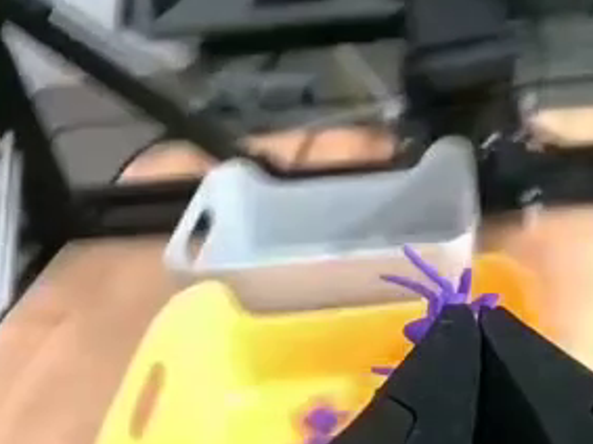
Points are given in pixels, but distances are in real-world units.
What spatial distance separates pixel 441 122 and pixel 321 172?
15.1 cm

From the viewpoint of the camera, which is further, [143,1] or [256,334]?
[143,1]

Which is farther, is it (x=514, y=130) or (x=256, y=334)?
(x=514, y=130)

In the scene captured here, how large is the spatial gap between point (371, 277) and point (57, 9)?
1.111 feet

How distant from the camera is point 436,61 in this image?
18.99 inches

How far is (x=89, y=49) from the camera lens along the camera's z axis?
558 millimetres

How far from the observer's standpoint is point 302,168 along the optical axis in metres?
0.638

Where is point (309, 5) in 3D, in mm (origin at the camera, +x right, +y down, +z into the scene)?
(21, -301, 946)

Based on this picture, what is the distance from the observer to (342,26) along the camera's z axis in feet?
3.016

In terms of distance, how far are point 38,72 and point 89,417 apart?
27.6 cm

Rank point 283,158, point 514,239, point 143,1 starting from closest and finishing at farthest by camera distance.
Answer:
point 514,239 → point 283,158 → point 143,1

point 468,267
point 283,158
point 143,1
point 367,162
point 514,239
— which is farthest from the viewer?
point 143,1

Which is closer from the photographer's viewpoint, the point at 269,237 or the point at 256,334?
the point at 256,334

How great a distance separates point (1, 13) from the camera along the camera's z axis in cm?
54.3

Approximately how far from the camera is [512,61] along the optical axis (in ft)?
1.580

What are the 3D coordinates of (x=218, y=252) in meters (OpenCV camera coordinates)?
(-0.052, 0.022, 0.502)

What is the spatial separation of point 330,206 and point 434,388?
18.12 inches

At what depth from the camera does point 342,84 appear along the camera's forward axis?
3.051 m

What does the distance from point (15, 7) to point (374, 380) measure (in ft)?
1.257

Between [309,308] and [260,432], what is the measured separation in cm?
7.6

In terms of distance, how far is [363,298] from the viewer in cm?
40.7

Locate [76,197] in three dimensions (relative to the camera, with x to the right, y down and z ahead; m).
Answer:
(-0.188, -0.022, 0.638)

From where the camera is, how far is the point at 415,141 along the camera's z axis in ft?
1.763
